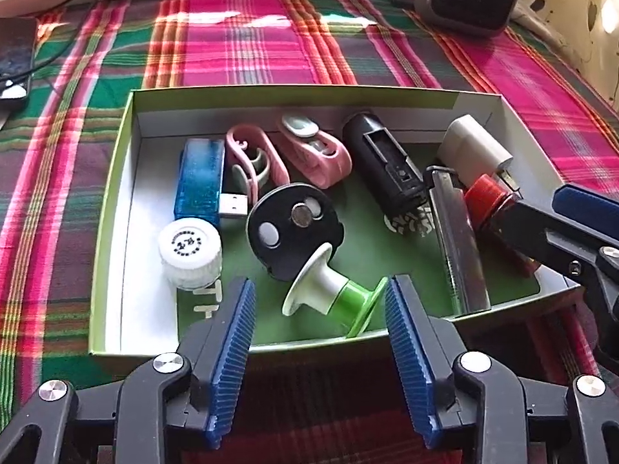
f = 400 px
Seen from the camera, does reaching the white round screw cap at 190,255 from its right put the hand between the black cylindrical casing at 383,171 and the white round screw cap at 190,255?

yes

Is the left half of the image free of the part of the plaid pink-and-green cloth at 48,262?

no

From the camera's viewpoint, should the translucent blue USB stick at 201,179 be moved left or right to close the sideways gap to the white-and-green plastic spool at 332,294?

right

Looking at this photo, which side of the white round screw cap at 190,255 holds the white-and-green plastic spool at 332,294, left or right?

right

As the camera sees it, on which side, right or left, is the translucent blue USB stick at 201,179 free to be touched without a sideways swipe also catching the black cylindrical casing at 383,171?

left

